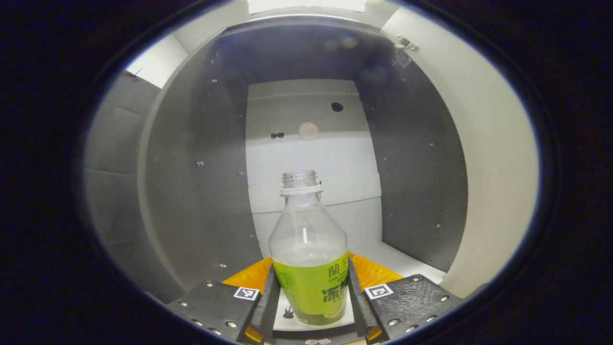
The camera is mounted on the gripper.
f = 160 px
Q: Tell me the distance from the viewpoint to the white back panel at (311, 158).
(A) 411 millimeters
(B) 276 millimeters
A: A
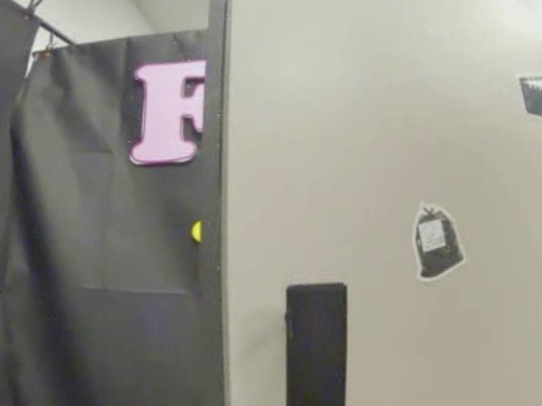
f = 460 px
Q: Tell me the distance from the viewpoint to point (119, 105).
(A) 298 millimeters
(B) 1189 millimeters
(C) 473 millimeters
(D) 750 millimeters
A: B
